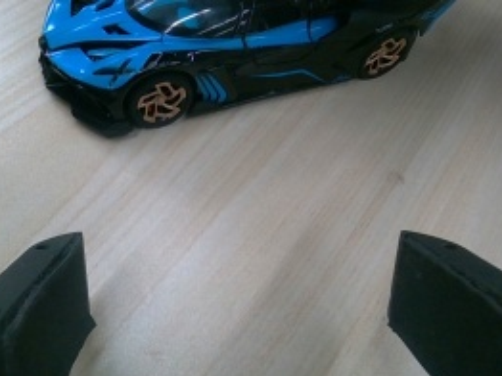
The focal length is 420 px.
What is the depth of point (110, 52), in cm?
13.1
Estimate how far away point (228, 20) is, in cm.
13.7
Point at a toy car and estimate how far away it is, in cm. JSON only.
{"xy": [223, 48], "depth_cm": 13.5}
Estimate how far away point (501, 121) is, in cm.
16.4
